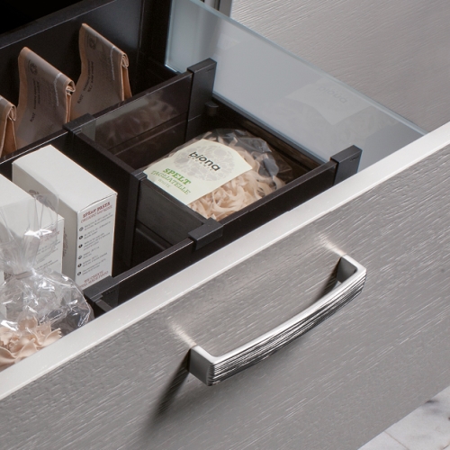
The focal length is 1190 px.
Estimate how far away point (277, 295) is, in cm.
118.5
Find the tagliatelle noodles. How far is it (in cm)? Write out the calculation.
Position in the image: (246, 181)
Edge pixels: (201, 213), (269, 148)
Span in pixels = √((269 − 201)² + (213 − 148)²) = 94 px
Real span ≈ 11.8 cm
Depth = focal length × real span / span in pixels = 1190 × 11.8 / 94 = 149.4 cm
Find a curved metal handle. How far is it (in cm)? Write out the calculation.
Position in the image: (283, 332)
Edge pixels: (200, 379), (365, 273)
Span in pixels = √((365 − 200)² + (379 − 273)²) = 196 px
Real span ≈ 19.3 cm
Depth = focal length × real span / span in pixels = 1190 × 19.3 / 196 = 117.2 cm
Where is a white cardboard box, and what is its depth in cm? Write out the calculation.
Position in the image: (76, 211)
Edge pixels: (41, 148), (108, 274)
Span in pixels = √((108 − 41)² + (274 − 148)²) = 143 px
Real span ≈ 15.5 cm
Depth = focal length × real span / span in pixels = 1190 × 15.5 / 143 = 129.0 cm
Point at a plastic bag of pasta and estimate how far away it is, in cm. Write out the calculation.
Position in the image: (220, 173)
Edge pixels: (148, 176), (290, 167)
Span in pixels = √((290 − 148)² + (176 − 167)²) = 142 px
Real span ≈ 17.5 cm
Depth = focal length × real span / span in pixels = 1190 × 17.5 / 142 = 146.7 cm
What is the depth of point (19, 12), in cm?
157.9
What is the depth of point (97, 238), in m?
1.304
